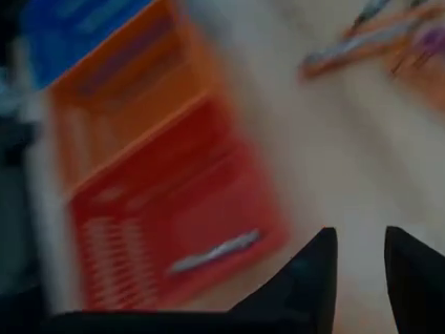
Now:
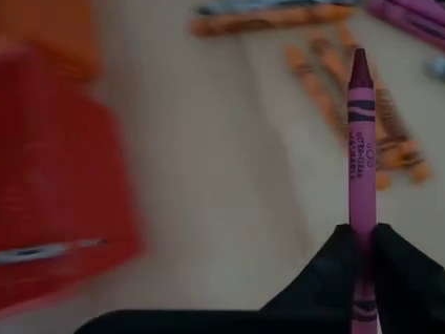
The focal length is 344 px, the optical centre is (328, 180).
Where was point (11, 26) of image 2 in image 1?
[208, 88]
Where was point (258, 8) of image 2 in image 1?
[349, 51]
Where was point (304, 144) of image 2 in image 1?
[401, 130]
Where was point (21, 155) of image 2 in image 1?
[188, 191]
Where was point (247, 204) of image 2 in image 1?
[366, 182]
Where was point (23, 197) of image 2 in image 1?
[193, 221]
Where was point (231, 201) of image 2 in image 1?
[354, 183]
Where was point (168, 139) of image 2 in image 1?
[297, 152]
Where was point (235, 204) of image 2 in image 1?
[357, 184]
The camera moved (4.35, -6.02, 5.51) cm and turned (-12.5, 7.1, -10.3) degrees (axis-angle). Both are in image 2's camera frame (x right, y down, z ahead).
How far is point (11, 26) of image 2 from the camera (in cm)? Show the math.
In image 1: (208, 88)
Lens distortion: small
With the camera's turn undone = (208, 88) rotated by (12.5, -7.1, 10.3) degrees = (172, -35)
Disparity in x = 172 - 11 = 161 px
Pixels from centre = 172 - 328 = -156 px
Depth = (focal length * move right - pixels from centre * move ahead) / disparity = (344 * 4.35 - (-156) * 5.51) / 161 = (1496.4 - (-859.56)) / 161 = 2355.96 / 161 = 14.6 cm
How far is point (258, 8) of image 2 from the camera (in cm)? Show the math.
In image 1: (349, 51)
Lens distortion: small
With the camera's turn undone = (349, 51) rotated by (12.5, -7.1, 10.3) degrees = (339, -40)
Disparity in x = 339 - 258 = 81 px
Pixels from centre = 339 - 328 = 11 px
Depth = (focal length * move right - pixels from centre * move ahead) / disparity = (344 * 4.35 - 11 * 5.51) / 81 = (1496.4 - 60.61) / 81 = 1435.79 / 81 = 17.7 cm
